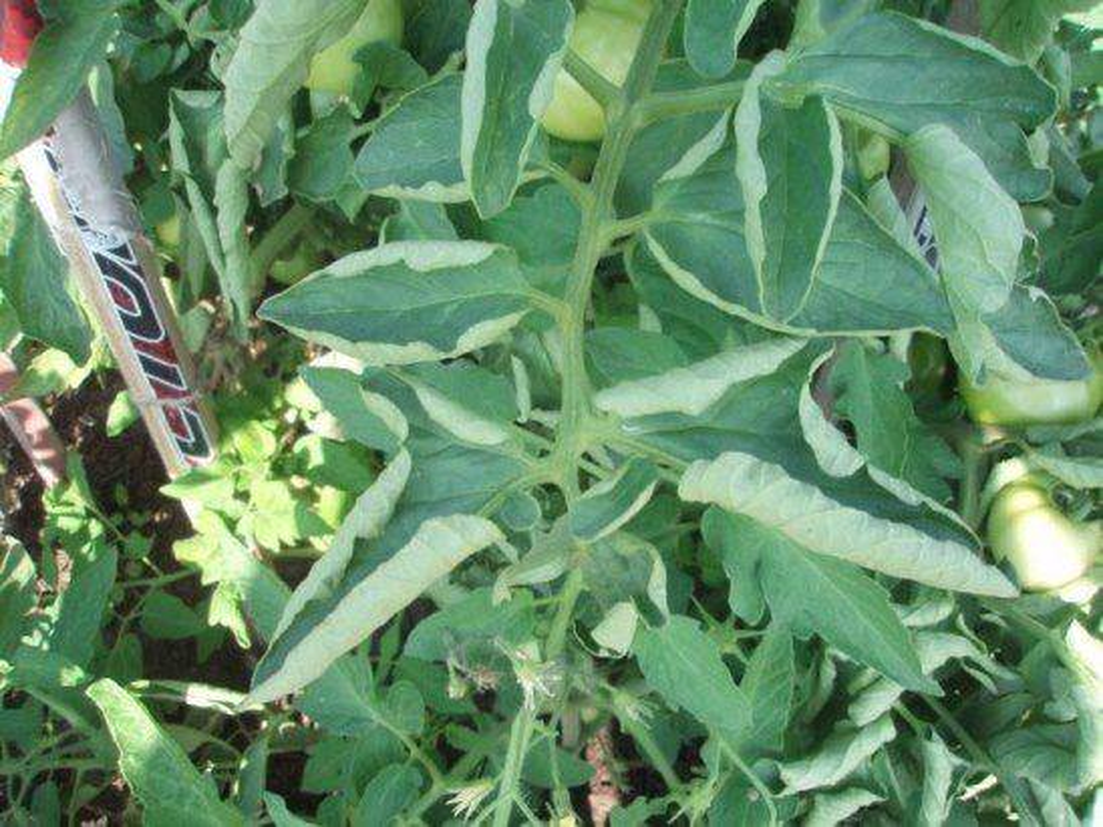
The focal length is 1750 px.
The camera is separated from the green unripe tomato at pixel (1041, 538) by 81.1 cm.
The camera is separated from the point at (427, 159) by 56.0 cm.
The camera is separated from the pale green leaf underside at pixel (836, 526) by 53.5 cm.
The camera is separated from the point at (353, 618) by 55.2 cm.
